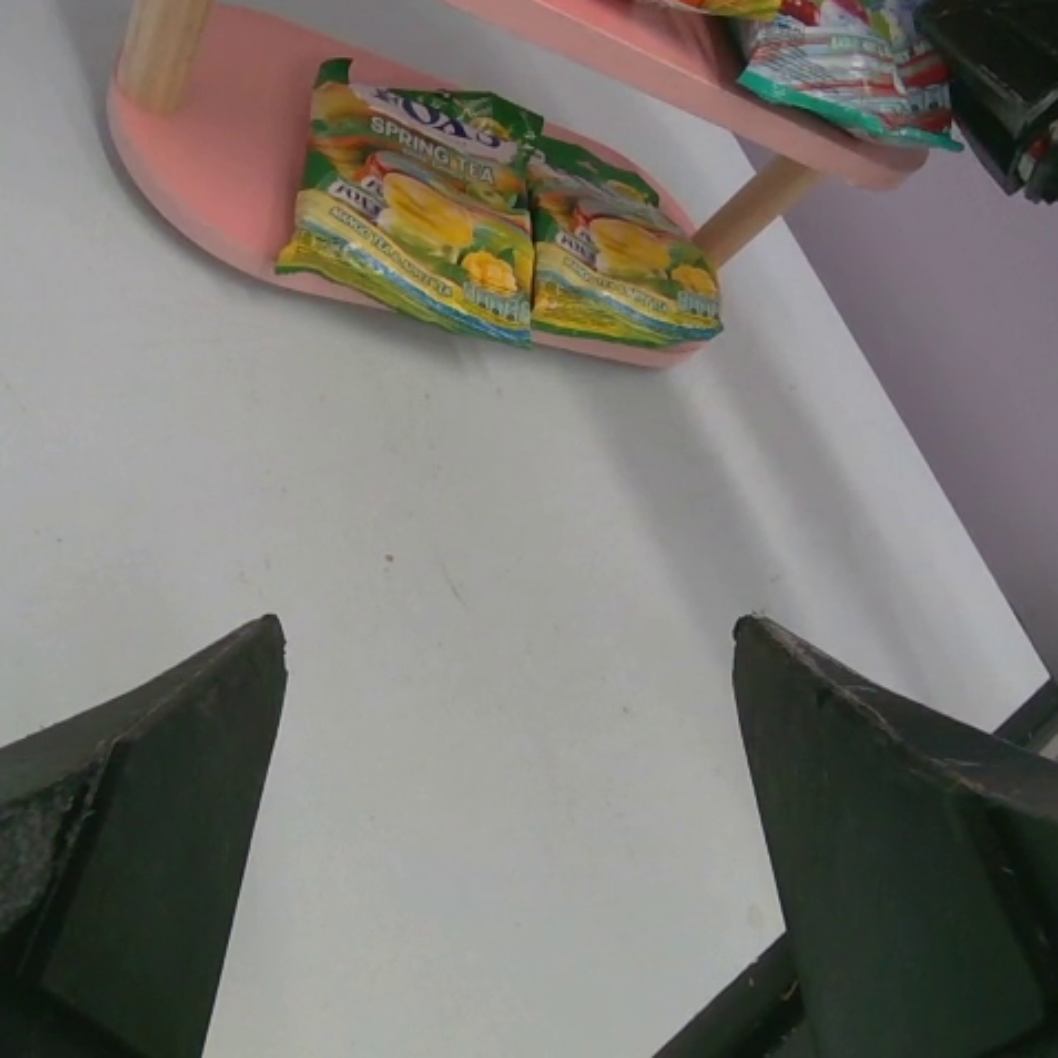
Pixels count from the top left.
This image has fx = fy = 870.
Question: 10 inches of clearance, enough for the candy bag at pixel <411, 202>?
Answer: yes

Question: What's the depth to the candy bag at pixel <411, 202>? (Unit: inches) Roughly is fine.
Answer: 17 inches

